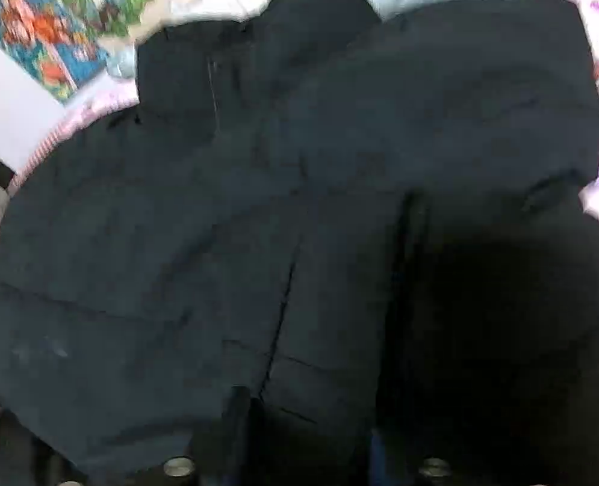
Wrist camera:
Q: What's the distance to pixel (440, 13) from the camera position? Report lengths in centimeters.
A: Close to 18.8 centimeters.
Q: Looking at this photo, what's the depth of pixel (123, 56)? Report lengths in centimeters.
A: 56.1 centimeters from the camera.
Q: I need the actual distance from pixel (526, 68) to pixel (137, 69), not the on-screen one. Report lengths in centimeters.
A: It's about 32.1 centimeters.
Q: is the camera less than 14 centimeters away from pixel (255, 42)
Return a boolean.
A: false
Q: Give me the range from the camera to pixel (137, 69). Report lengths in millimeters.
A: 308 millimeters, roughly.
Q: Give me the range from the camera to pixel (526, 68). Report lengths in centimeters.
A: Depth: 14.1 centimeters.
